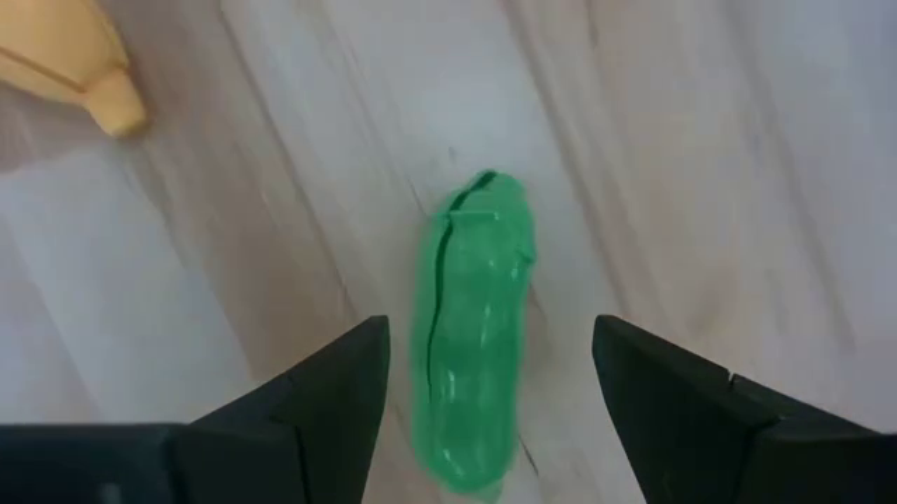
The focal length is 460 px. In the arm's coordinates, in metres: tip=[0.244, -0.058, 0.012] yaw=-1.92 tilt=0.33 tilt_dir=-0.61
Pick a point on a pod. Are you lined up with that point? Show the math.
Pod: pixel (470, 336)
Spot straight below the gripper: (491, 332)
Offset right in the picture ≈ -0.005 m
Offset up in the picture ≈ -0.002 m
Picture right, in the arm's axes = (cos(yaw), sin(yaw)) = (cos(-1.92), sin(-1.92)) = (-0.342, -0.940)
Picture up, in the arm's axes = (-sin(yaw), cos(yaw)) = (0.940, -0.342)
Move = offset right × picture right + offset up × picture up = -0.005 × (-0.342, -0.940) + (-0.002) × (0.940, -0.342) = (0.000, 0.005) m
Target = tip + move = (0.244, -0.058) + (0.000, 0.005) = (0.244, -0.053) m
Distance to move = √(0.000² + 0.005²) = 0.005 m
Lined up (within 0.02 m)? 0.005 < 0.02, so yes
